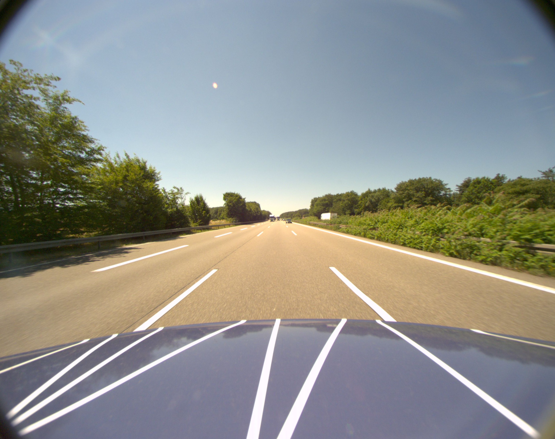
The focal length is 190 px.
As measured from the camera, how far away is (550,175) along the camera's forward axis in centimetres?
5696

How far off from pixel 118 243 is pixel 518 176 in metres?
100.0

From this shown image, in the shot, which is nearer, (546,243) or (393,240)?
(546,243)

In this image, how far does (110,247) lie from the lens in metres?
13.3

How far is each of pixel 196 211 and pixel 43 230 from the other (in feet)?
74.3

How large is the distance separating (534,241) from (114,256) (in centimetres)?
1571

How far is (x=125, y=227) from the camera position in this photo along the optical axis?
15.5m

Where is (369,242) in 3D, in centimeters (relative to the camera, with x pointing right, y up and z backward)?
(578, -129, -1233)

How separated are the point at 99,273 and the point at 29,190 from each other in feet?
25.0

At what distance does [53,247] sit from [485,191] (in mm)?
93141

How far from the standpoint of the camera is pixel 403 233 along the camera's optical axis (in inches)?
405

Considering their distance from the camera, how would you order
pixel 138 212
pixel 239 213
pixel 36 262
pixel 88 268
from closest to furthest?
pixel 88 268
pixel 36 262
pixel 138 212
pixel 239 213

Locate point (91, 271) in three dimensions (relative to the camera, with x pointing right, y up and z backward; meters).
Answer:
(-6.50, -1.73, -6.77)

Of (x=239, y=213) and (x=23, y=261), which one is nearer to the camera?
(x=23, y=261)

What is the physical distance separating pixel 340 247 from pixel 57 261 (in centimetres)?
1327

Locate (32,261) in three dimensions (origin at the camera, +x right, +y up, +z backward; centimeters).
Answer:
(-1173, -187, -927)

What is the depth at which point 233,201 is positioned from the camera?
191 feet

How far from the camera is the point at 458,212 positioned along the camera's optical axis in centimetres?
897

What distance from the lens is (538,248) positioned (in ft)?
16.7

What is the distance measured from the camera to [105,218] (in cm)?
1477

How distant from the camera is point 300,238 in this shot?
1513 cm

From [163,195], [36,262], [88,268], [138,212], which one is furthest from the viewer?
[163,195]

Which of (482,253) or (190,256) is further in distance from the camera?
(190,256)
